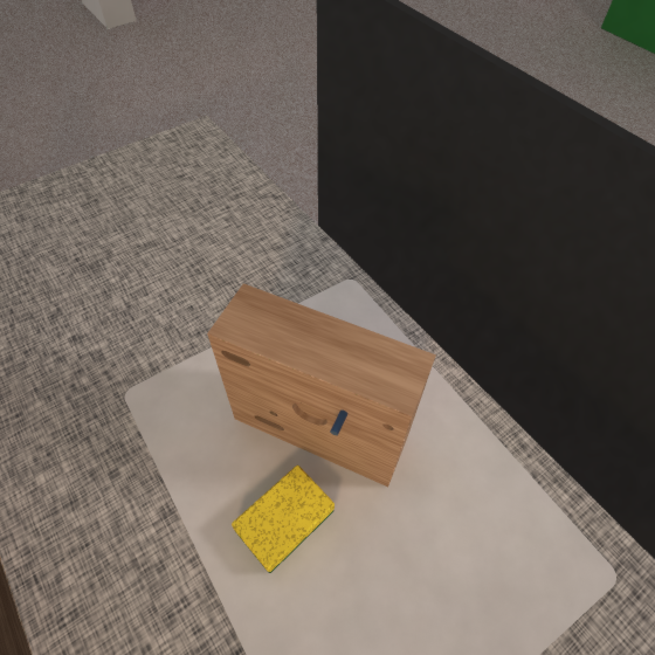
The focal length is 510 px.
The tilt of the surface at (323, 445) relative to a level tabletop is 90°.
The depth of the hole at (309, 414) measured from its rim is 8 mm.
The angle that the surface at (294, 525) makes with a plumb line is 90°.
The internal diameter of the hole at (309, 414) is 41 mm.
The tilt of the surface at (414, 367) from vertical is 90°.
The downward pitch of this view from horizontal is 55°.
